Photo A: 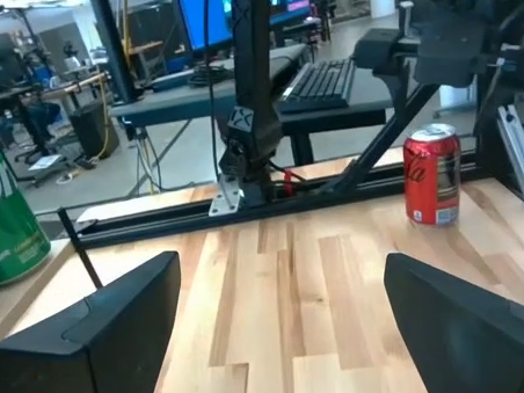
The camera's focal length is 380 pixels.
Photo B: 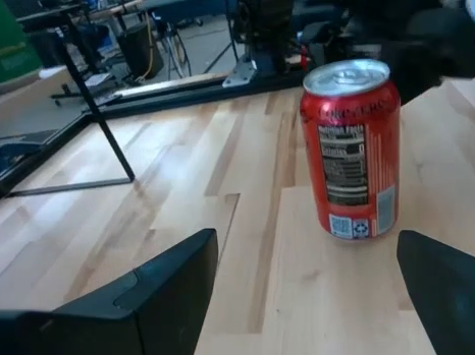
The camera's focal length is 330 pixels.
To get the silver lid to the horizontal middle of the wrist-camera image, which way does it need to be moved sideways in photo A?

left

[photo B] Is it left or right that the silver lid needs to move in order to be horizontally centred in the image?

left

